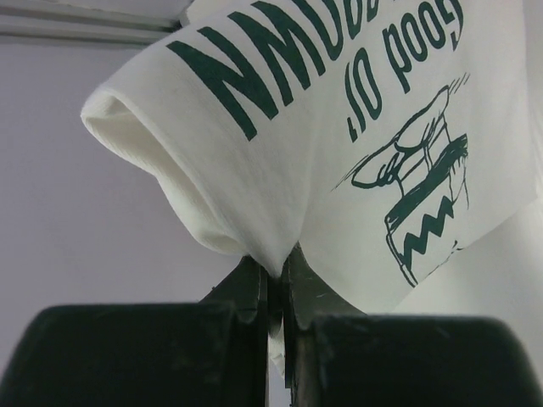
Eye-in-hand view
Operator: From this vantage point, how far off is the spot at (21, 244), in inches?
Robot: Approximately 11.5 in.
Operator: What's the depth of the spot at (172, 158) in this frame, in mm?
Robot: Approximately 94 mm.
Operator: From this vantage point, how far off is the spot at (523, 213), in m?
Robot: Approximately 0.291 m.
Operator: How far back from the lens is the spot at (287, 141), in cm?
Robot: Approximately 12.1 cm.
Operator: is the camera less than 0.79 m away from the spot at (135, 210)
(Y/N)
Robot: Y.
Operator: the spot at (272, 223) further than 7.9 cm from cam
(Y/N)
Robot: Y.
